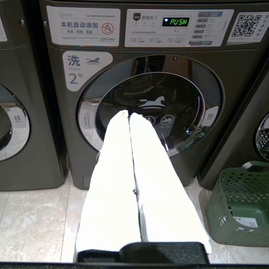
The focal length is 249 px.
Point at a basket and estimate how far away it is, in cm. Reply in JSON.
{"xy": [263, 205], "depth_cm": 129.0}
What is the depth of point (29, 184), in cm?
132.3
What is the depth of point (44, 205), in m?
1.337
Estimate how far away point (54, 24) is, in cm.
67.0
